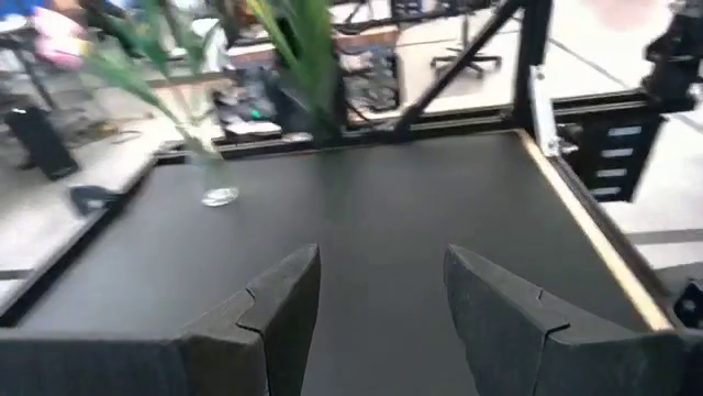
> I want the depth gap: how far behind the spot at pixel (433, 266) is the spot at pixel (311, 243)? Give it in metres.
0.065
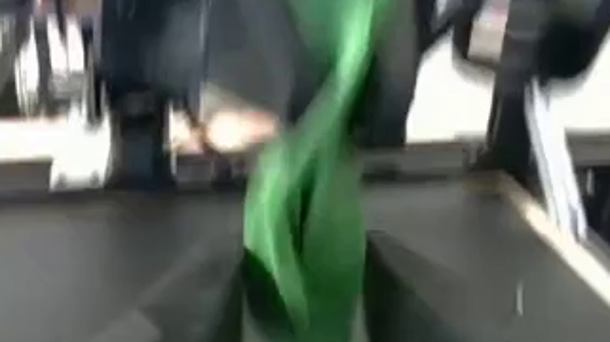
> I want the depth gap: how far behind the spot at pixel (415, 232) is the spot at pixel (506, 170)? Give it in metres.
0.085
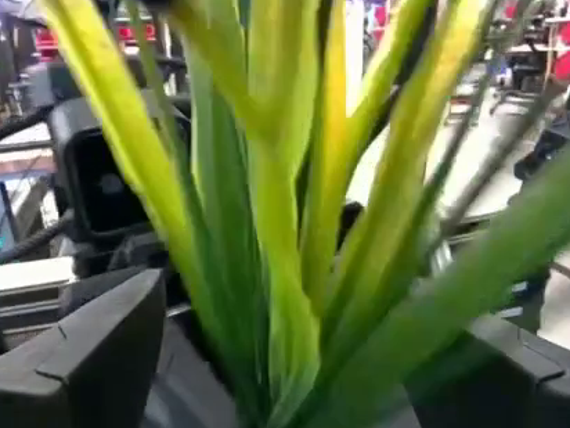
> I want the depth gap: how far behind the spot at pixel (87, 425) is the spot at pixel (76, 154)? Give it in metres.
0.102
